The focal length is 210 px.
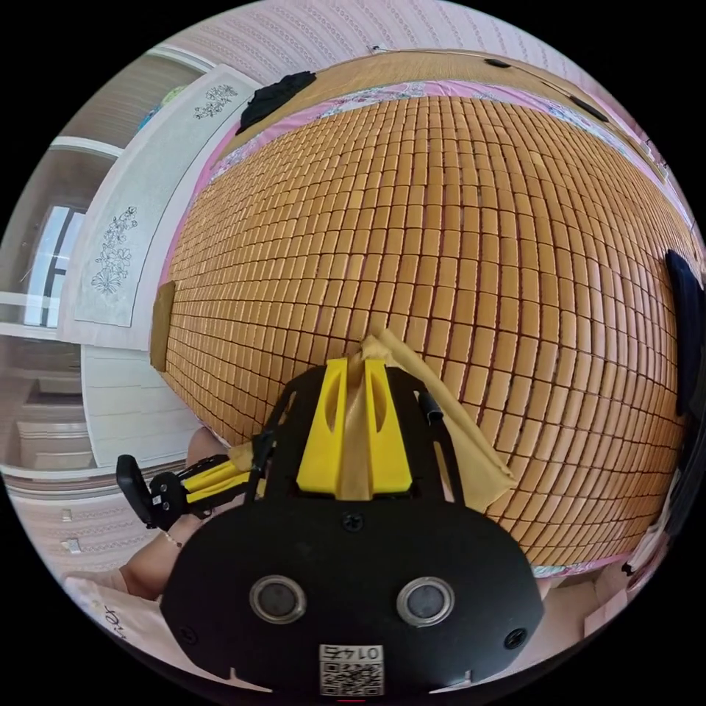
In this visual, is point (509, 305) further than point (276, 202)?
No

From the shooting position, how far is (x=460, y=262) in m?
0.198

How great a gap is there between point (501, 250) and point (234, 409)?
0.465 m

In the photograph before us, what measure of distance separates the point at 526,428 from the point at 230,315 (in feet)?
1.562

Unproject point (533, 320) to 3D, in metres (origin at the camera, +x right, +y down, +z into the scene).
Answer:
(0.182, -0.039, 0.160)

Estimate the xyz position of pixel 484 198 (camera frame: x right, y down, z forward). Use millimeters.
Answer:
(163, -201, 180)

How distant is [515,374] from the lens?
6.59 inches

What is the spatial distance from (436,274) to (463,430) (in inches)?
6.65

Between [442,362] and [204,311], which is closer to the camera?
[442,362]

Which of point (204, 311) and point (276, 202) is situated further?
point (204, 311)

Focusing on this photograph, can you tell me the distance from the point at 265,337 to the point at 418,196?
0.299 metres

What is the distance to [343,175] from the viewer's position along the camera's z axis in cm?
26.6

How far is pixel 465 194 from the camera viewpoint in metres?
0.191

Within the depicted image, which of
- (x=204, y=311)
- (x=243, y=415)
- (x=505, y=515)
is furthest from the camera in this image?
(x=204, y=311)

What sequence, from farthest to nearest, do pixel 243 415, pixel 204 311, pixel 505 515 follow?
pixel 204 311, pixel 243 415, pixel 505 515

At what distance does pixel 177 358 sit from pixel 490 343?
0.720 metres

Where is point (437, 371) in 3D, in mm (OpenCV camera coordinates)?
(85, 13, 203)

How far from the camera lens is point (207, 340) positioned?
0.384 m

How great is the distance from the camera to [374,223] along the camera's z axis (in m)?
0.242

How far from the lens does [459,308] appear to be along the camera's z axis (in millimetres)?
196

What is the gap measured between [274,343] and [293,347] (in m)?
0.037

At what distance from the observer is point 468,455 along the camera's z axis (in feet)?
0.558

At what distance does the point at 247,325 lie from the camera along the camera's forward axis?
12.72 inches
